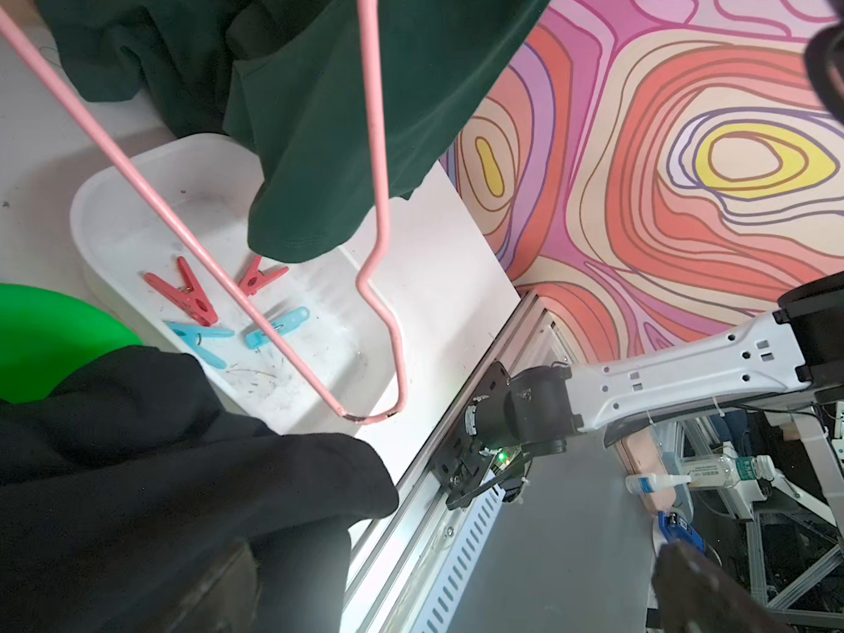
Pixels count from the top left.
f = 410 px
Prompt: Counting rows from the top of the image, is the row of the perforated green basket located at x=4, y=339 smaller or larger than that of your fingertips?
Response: Smaller.

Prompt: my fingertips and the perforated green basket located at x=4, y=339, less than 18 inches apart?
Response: Yes.

